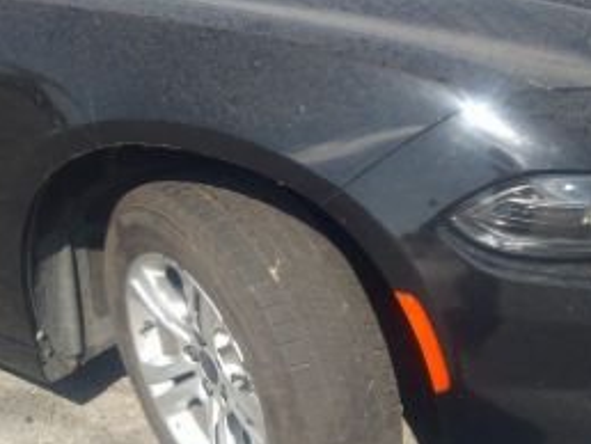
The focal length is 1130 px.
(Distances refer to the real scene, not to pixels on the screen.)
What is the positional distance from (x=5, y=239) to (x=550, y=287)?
1172 mm

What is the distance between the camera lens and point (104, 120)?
209 cm

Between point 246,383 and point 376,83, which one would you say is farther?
point 246,383

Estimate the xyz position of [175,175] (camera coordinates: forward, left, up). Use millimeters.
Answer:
(2188, 235, 92)

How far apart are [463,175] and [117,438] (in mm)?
1331

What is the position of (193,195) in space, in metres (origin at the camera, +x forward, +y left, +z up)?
(2.13, 0.19, 0.05)

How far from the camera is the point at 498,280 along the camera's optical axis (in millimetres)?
1826

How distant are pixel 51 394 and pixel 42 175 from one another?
921mm

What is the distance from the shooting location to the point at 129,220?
2.24 metres

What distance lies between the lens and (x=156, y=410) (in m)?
2.51

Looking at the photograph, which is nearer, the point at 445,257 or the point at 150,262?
the point at 445,257

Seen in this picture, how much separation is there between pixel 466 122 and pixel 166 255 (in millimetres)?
683

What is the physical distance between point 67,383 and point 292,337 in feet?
3.85

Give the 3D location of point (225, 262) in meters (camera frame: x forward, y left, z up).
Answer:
(2.05, 0.13, -0.07)

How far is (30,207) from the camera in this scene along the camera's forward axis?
230 cm

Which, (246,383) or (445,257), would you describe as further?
(246,383)

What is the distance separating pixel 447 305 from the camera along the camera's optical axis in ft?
6.07

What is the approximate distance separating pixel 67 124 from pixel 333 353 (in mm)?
669

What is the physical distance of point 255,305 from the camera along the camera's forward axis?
6.63 ft

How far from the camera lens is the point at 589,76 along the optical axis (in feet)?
6.22

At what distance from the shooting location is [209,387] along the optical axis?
2.38m
